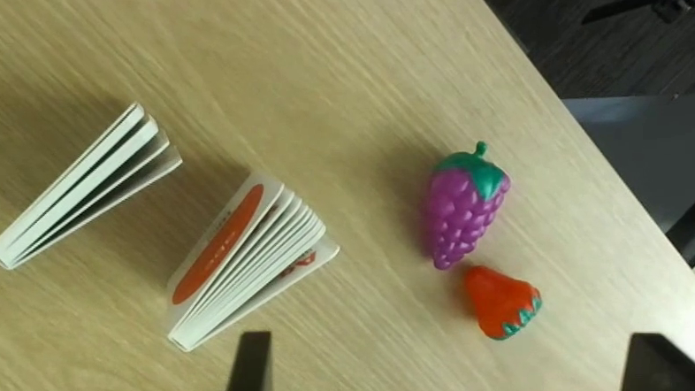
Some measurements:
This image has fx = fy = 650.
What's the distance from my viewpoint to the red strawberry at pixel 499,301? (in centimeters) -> Around 42.9 cm.
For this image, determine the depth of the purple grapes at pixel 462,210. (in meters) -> I'd say 0.392 m.
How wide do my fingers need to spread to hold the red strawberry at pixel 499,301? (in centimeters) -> 5.2 cm wide.
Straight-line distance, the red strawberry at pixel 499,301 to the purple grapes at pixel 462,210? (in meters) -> I'd say 0.074 m.
